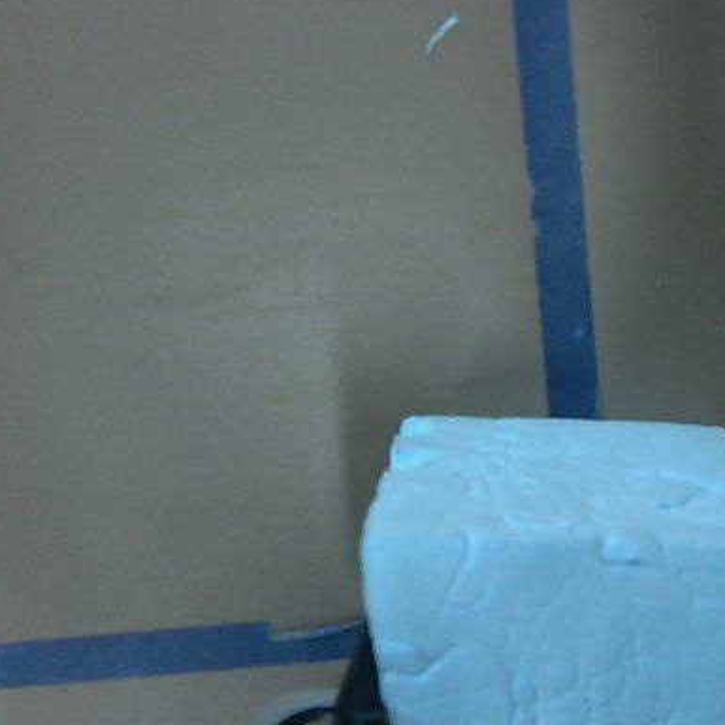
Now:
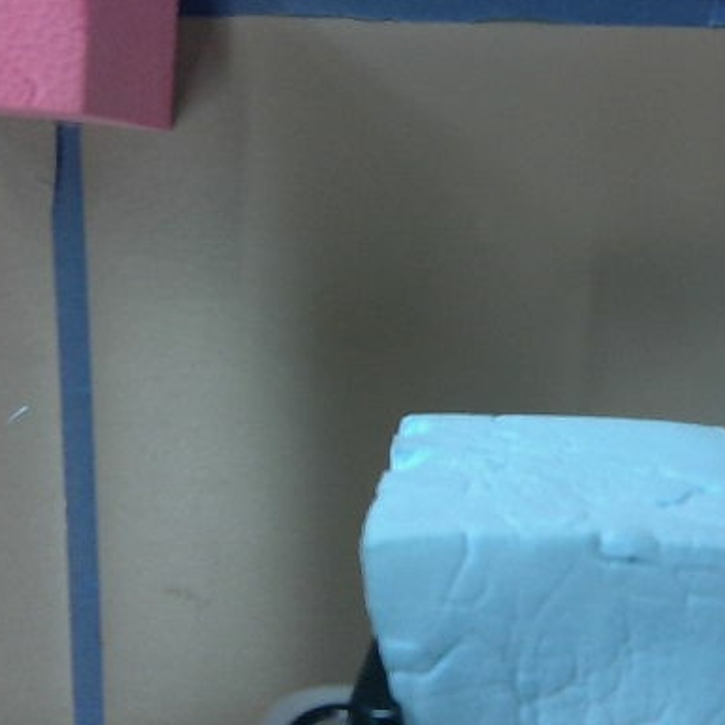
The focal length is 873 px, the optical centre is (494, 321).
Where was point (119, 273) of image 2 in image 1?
out of view
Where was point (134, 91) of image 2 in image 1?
out of view
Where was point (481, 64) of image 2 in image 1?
out of view
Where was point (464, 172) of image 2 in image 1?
out of view
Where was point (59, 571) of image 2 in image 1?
[516, 320]
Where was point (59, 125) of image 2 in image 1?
out of view
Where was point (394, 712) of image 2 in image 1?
on the gripper
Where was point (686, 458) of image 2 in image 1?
moved
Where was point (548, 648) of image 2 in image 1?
moved
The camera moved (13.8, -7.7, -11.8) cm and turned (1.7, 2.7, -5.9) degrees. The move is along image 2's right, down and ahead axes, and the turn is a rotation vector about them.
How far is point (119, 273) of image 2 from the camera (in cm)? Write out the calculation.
Match in image 1: out of view, so can't triangulate
Estimated depth ≈ 27.0 cm
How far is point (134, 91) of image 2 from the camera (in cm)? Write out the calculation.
Match in image 1: out of view, so can't triangulate
Estimated depth ≈ 23.5 cm
